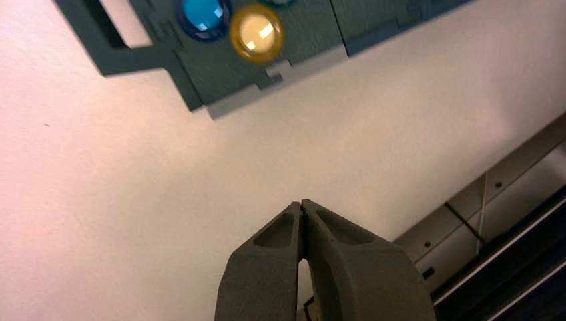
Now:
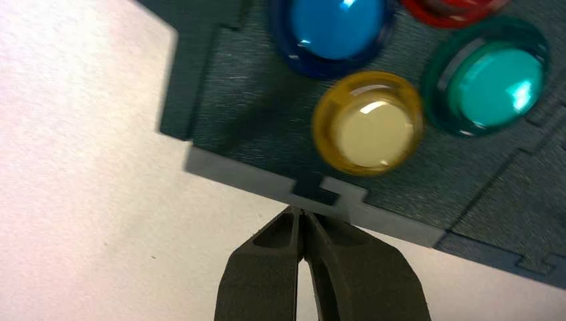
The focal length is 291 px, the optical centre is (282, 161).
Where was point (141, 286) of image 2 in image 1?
[34, 161]
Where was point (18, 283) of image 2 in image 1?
out of view
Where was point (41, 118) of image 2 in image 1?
out of view
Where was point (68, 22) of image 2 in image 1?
out of view
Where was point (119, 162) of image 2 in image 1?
[17, 15]
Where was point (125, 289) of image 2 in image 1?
[16, 166]
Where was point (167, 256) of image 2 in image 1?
[61, 124]
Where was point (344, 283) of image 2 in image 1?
on the gripper
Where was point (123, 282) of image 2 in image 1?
[14, 156]
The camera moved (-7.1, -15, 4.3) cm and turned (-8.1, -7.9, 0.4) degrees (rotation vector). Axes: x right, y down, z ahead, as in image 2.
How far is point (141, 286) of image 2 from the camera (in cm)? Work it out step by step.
Same point in image 1: (34, 161)
Lens distortion: small
With the camera's turn undone = (34, 161) rotated by (8.1, 7.9, -0.4) degrees = (94, 123)
Parallax in y = 123 − 286 = -163 px
Pixels from centre = 123 − 161 = -38 px
Depth = (focal length × move down − pixels from centre × move ahead) ÷ parallax = (291 × (-15) − (-38) × 4.3) ÷ (-163) = (-4365 − (-163.4)) ÷ (-163) = -4201.6 ÷ (-163) = 25.8 cm
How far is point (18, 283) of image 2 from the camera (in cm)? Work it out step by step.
Same point in image 1: out of view, so can't triangulate
Depth ≈ 25.4 cm
